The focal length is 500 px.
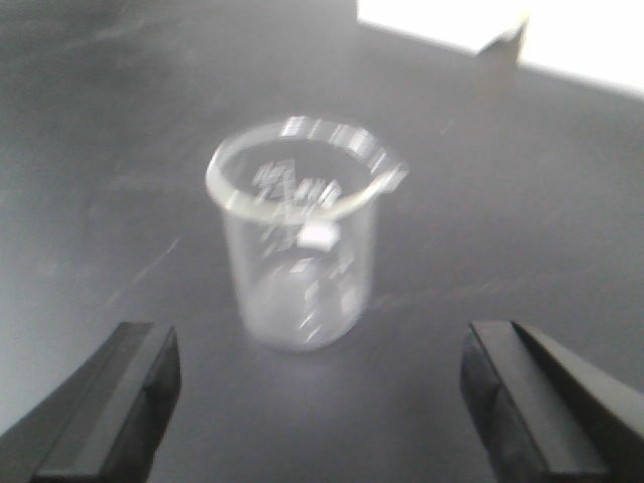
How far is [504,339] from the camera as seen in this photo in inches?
4.01

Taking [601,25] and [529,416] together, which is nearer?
[529,416]

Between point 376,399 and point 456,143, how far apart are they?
18.1 centimetres

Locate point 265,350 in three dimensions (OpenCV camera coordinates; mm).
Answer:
(-23, 50, 198)

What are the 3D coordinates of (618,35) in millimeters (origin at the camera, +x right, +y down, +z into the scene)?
(214, -138, 365)

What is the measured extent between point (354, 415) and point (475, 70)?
0.935 feet

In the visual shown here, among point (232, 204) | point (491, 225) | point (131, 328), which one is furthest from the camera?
point (491, 225)

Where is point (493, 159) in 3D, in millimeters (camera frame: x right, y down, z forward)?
(102, -39, 300)

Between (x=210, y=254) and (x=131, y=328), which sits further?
(x=210, y=254)

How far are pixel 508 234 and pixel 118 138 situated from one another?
0.751 feet

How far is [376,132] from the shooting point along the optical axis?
30.6 centimetres

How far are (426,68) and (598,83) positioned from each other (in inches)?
5.03

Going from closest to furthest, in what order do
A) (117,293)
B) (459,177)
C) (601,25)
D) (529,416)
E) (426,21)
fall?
1. (529,416)
2. (117,293)
3. (459,177)
4. (601,25)
5. (426,21)

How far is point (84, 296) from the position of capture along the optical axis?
0.703 ft

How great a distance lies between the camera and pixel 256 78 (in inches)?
14.14

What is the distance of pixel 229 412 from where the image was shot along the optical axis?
7.07 inches

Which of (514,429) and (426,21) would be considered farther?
(426,21)

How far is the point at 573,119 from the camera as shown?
33.5cm

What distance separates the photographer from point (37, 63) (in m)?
0.384

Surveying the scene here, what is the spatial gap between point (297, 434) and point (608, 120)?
0.293 meters

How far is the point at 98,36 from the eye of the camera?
423 mm

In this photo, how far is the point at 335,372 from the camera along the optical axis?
7.49 inches

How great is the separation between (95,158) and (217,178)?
0.467 feet
